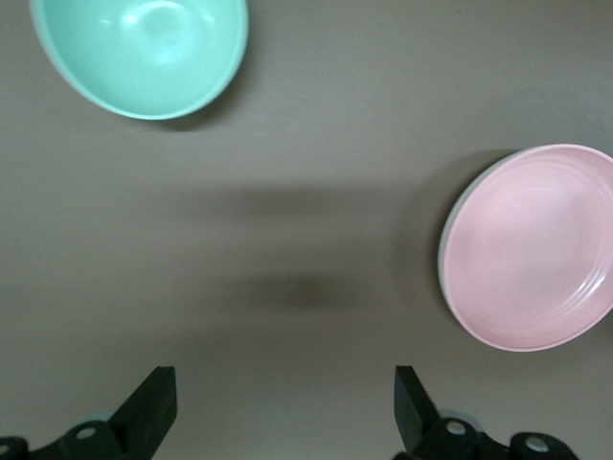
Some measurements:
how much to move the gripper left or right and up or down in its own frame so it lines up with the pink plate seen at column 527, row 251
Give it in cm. 22.4 centimeters right, 2.8 centimeters up
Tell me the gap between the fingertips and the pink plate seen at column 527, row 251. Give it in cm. 30.2 centimeters
